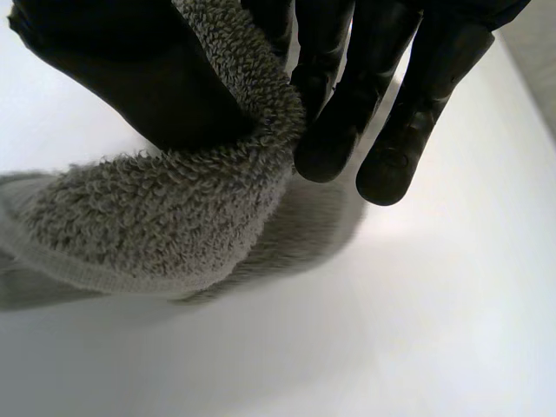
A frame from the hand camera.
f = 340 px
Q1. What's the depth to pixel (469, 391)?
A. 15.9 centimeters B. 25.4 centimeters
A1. B

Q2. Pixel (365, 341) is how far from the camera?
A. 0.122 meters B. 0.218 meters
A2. B

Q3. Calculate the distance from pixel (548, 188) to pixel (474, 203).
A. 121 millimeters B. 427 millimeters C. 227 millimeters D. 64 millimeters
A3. C

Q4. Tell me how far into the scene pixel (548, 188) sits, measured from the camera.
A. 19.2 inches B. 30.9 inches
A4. A

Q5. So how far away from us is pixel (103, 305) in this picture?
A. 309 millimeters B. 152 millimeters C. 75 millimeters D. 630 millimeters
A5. B

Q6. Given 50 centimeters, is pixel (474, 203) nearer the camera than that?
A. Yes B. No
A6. A

